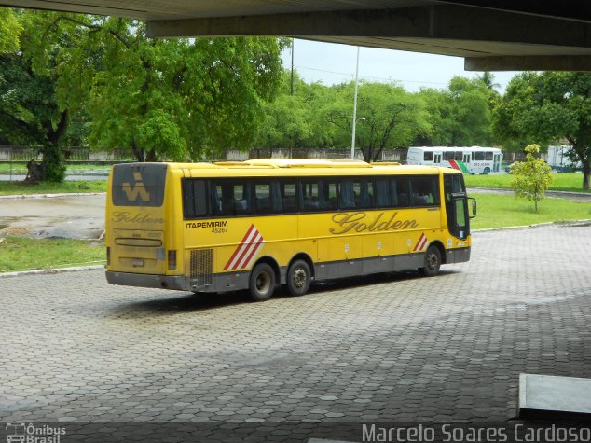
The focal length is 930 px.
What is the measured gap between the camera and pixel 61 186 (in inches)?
2051

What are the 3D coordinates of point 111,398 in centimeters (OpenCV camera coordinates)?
(-208, 200, 1049)

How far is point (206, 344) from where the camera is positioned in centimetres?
1412

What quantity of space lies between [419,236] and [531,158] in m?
26.2

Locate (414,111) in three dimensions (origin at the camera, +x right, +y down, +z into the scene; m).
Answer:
(10.11, -9.36, 78.80)

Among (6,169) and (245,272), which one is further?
(6,169)

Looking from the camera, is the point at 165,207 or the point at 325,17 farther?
the point at 165,207

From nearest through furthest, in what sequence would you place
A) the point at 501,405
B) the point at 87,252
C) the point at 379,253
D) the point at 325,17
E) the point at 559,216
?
the point at 501,405 < the point at 325,17 < the point at 379,253 < the point at 87,252 < the point at 559,216

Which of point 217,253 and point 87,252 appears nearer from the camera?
point 217,253

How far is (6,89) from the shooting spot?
48.5m

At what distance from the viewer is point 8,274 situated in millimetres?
21523

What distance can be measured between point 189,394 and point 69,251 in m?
15.9

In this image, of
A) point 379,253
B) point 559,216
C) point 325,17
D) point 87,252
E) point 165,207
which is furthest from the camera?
point 559,216

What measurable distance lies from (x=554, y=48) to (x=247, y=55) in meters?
17.2

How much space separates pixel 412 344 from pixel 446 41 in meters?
5.03

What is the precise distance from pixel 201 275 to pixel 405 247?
6753 millimetres

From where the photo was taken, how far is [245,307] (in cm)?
1820

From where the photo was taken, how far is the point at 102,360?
41.7 feet

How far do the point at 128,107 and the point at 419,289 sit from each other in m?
13.6

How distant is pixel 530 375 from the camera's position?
35.6 feet

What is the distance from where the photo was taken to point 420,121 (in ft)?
258

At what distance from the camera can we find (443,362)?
12.8m

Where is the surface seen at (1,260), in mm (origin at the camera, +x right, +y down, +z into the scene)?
(-7609, 1013, 23977)
